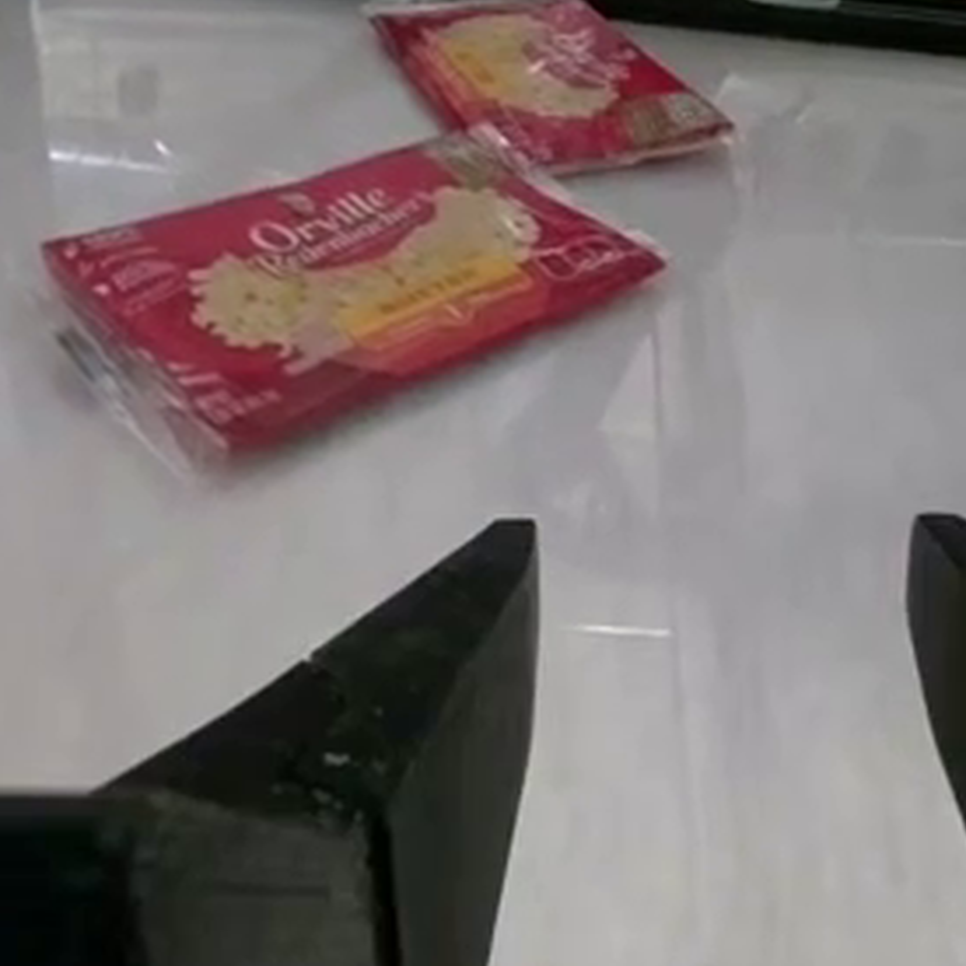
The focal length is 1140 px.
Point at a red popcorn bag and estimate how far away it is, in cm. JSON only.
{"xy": [267, 306], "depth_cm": 31.9}
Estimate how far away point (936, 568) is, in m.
0.098
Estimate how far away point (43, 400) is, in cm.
29.5
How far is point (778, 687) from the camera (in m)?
0.246
